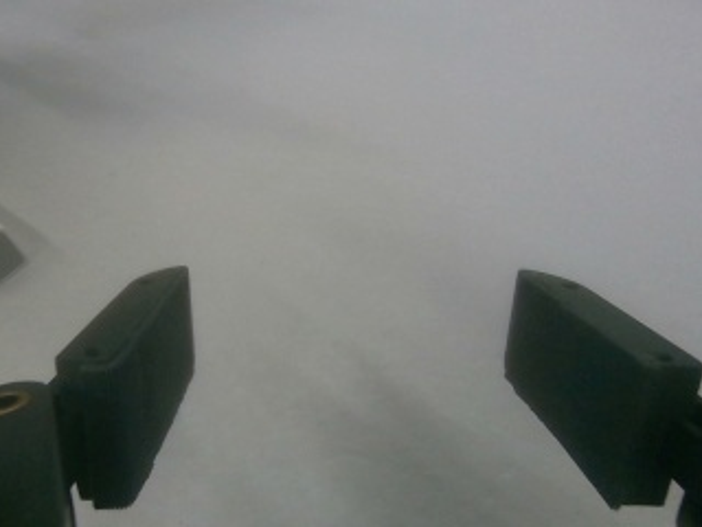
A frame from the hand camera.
Pick the farther one: the spot at pixel <523, 475> or the spot at pixel <657, 299>.
Answer: the spot at pixel <657, 299>
please estimate depth for the spot at pixel <286, 146>
(Unit: inches)
Answer: 8 in
What depth would a depth sensor at the camera report for the spot at pixel <286, 422> (inches)?
Answer: 5 in
